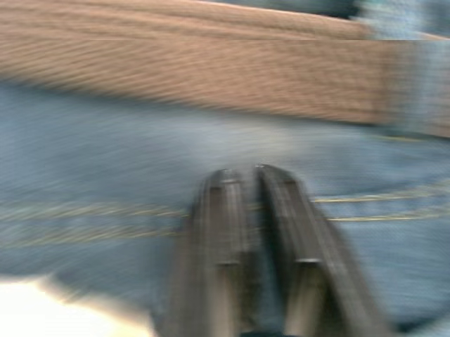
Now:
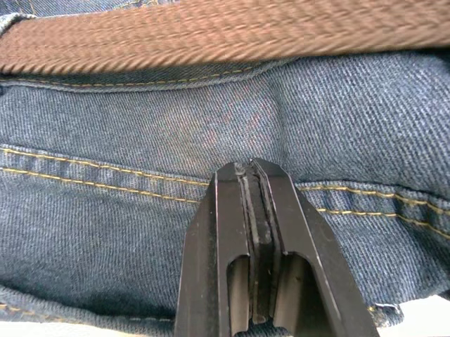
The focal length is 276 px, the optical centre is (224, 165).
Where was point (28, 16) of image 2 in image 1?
out of view
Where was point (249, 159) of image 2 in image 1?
moved
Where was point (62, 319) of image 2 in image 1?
out of view
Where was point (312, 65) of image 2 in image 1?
moved
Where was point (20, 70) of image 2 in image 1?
out of view
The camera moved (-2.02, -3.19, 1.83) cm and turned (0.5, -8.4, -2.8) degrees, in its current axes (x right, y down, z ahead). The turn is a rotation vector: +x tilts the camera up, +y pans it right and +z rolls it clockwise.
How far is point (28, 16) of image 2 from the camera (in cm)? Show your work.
In image 1: out of view, so can't triangulate
Estimated depth ≈ 11.2 cm
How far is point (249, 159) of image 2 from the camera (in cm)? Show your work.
In image 1: it moved, so can't triangulate
Estimated depth ≈ 9.4 cm
